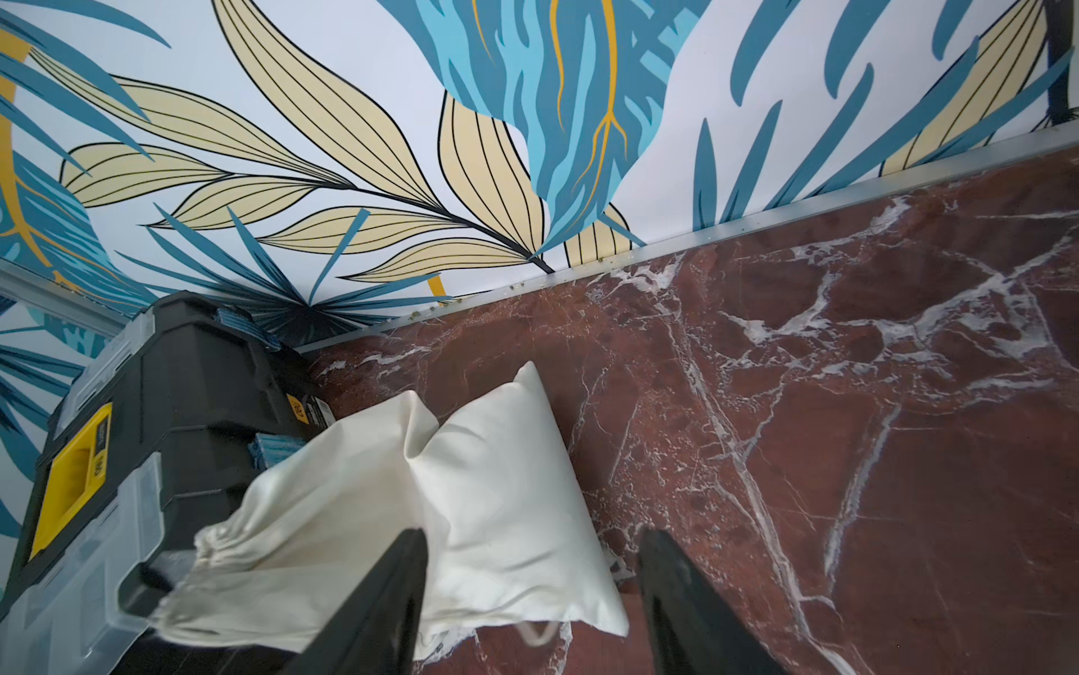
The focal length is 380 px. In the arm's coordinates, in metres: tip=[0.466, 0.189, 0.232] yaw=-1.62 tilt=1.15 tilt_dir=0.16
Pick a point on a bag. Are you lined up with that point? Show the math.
Bag: pixel (495, 496)
Where the gripper would land if it went straight down: (671, 603)
Offset right in the image ~ -0.088 m
Offset up in the image ~ 0.052 m
Image right, in the arm's axes = (cos(yaw), sin(yaw)) = (cos(-1.62), sin(-1.62)) = (-0.049, -0.999)
Image up, in the arm's axes = (-sin(yaw), cos(yaw)) = (0.999, -0.049)
Move = offset right * image right + offset up * image up = -0.088 * (-0.049, -0.999) + 0.052 * (0.999, -0.049) = (0.056, 0.085) m
Target = tip + move = (0.466, 0.189) + (0.056, 0.085) = (0.522, 0.274) m
Distance to move = sqrt(0.056**2 + 0.085**2) = 0.102 m
Lined up (within 0.02 m)? 0.102 >= 0.02, so no
